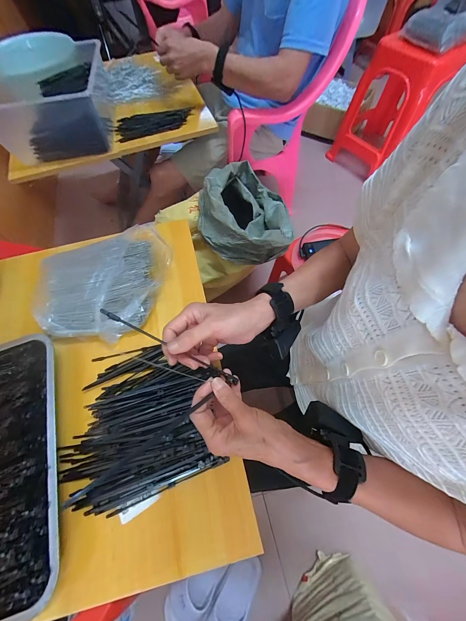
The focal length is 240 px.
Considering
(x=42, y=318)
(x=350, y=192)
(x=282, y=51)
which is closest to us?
(x=42, y=318)

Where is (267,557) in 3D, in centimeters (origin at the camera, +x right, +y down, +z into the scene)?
(10.2, 72.7, 71.6)

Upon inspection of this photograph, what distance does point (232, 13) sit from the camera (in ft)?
2.906

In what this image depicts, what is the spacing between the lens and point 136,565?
31.5cm

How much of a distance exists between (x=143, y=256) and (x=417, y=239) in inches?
16.98

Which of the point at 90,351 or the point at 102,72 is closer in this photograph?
the point at 90,351

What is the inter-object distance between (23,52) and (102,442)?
0.910m

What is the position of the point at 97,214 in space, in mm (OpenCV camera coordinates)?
(-641, -451, 1160)

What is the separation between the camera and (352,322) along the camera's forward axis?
0.255 metres

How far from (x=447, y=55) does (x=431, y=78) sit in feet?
0.266

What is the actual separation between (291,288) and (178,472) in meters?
0.298

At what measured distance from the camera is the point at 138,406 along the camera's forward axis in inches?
14.22

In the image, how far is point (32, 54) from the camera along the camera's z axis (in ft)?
1.988

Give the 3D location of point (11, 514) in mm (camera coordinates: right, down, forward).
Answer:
(-266, 244, 295)

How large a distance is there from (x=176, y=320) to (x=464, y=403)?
0.264m

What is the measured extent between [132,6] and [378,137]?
1465 millimetres

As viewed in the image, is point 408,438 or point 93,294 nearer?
point 408,438

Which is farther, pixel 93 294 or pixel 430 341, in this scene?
pixel 93 294

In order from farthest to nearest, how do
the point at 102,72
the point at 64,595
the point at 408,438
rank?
the point at 102,72
the point at 64,595
the point at 408,438

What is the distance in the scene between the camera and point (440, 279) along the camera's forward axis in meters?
0.165

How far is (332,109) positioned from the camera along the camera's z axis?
4.679 feet

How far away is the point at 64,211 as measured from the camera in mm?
1071

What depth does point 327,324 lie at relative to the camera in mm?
303
